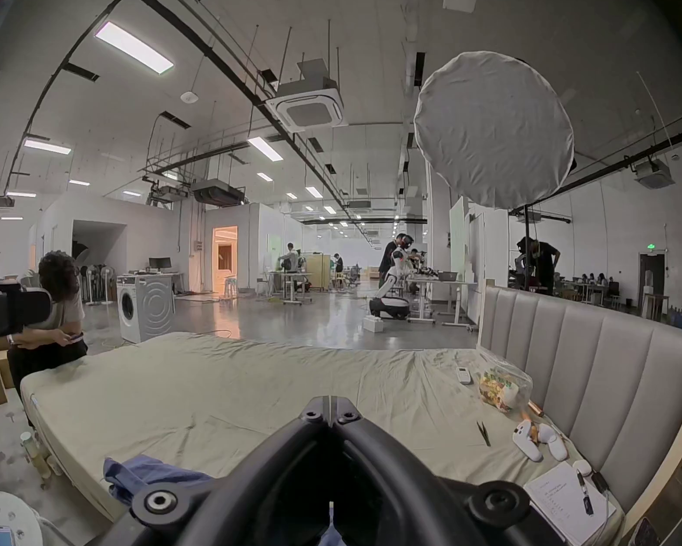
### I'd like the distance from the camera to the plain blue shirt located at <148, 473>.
0.9 feet.

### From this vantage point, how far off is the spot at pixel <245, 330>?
11.4 feet.

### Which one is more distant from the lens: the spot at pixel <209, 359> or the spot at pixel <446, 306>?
The spot at pixel <446, 306>.

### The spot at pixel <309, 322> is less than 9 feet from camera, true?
Nope.

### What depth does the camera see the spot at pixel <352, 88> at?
16.0 feet.

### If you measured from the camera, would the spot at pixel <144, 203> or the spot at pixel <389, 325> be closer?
The spot at pixel <389, 325>.

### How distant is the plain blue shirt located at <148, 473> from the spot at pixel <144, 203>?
29.6 feet.

